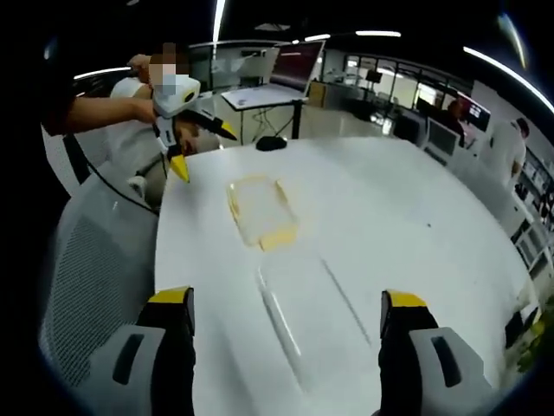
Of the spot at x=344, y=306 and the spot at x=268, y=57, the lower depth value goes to the spot at x=344, y=306.
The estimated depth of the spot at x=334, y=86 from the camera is 373.7 cm.
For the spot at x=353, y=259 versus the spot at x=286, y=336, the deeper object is the spot at x=353, y=259.
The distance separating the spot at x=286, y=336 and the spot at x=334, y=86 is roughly 500.5 cm.
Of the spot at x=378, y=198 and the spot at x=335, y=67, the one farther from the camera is the spot at x=335, y=67.
